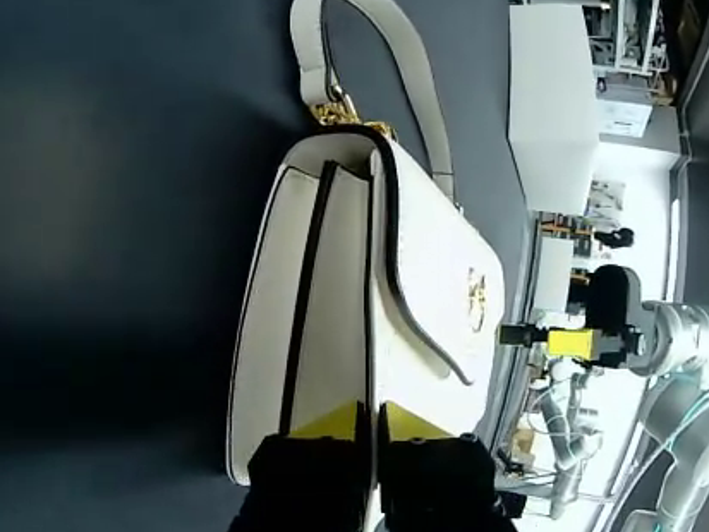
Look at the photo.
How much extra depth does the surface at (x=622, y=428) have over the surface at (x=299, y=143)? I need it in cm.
342.4 centimetres
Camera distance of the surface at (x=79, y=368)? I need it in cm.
7.7 centimetres
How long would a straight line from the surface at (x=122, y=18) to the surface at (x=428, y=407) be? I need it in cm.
17.8 centimetres
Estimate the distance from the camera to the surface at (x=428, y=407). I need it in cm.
14.2 centimetres
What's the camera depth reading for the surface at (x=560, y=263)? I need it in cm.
148.4 centimetres
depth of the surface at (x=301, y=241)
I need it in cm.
13.6 centimetres
